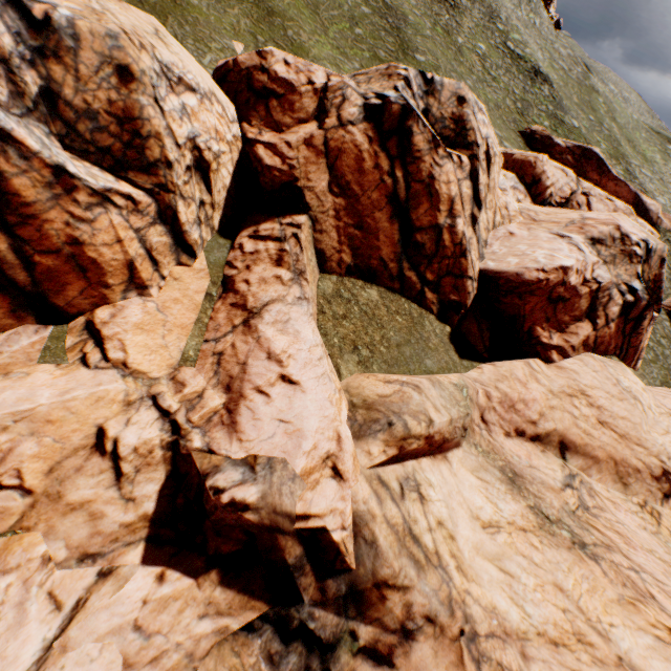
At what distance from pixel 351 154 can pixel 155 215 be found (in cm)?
918

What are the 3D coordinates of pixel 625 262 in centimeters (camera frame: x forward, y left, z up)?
(2019, -1744, 438)

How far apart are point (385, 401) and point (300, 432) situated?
143 inches

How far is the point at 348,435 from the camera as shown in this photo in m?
11.2

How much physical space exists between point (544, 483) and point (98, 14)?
23274 millimetres

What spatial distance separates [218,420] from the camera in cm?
1078

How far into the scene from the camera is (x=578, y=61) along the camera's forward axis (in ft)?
170

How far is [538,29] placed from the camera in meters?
49.6

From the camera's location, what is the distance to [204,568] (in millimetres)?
9023

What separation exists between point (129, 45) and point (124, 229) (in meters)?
5.56

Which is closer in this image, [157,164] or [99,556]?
[99,556]

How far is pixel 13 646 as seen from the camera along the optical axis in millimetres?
7230

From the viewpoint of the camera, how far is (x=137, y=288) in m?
12.1

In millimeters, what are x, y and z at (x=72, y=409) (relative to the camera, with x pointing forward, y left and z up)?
(9688, 7583, -2134)

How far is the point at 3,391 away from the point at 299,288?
9881 millimetres

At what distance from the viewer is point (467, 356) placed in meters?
18.0

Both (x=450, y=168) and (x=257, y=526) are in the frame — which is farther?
(x=450, y=168)

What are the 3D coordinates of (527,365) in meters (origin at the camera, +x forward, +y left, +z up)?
(17.86, -10.24, -1.59)

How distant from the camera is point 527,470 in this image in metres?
14.6

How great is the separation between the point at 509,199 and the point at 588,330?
10.6 meters

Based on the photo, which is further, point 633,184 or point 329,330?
point 633,184

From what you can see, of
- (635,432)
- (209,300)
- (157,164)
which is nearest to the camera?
(157,164)

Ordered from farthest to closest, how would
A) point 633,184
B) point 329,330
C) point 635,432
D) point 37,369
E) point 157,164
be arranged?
point 633,184 → point 635,432 → point 329,330 → point 157,164 → point 37,369
